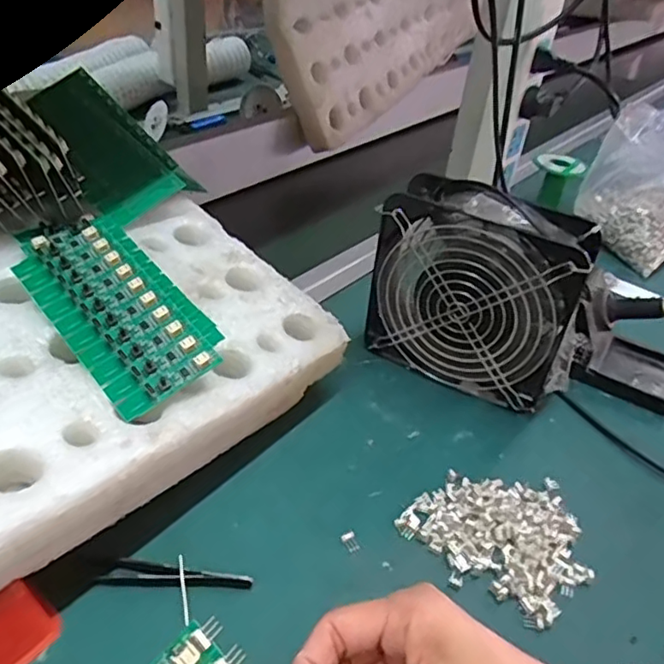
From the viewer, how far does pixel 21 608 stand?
297mm

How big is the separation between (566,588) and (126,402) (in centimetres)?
28.0

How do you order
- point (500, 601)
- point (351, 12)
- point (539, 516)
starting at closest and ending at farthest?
1. point (500, 601)
2. point (539, 516)
3. point (351, 12)

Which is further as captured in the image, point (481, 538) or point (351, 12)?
point (351, 12)

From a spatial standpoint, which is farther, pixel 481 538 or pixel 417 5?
pixel 417 5

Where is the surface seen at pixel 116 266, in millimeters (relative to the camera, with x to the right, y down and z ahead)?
(-136, -41, 377)

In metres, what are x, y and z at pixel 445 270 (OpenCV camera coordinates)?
(0.083, -0.045, 0.438)

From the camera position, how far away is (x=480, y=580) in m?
0.357

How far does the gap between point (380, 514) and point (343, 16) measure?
629 millimetres

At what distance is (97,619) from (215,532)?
7.8 cm

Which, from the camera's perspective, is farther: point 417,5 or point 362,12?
point 417,5

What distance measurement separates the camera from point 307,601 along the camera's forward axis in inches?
13.48

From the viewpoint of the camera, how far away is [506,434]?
0.459 metres

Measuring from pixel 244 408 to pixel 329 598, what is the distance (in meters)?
0.120

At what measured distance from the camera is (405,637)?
0.253 meters

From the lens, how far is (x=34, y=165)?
394 millimetres

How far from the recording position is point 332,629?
0.853 feet

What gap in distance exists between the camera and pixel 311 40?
71.7cm

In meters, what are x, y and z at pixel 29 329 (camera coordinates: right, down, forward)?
(-0.177, -0.002, 0.349)

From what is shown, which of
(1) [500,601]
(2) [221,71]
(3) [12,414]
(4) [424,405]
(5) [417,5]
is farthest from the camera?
(2) [221,71]

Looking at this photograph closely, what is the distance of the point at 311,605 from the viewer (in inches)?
13.43

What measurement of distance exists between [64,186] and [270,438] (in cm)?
22.8

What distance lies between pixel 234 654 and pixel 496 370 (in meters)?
0.293
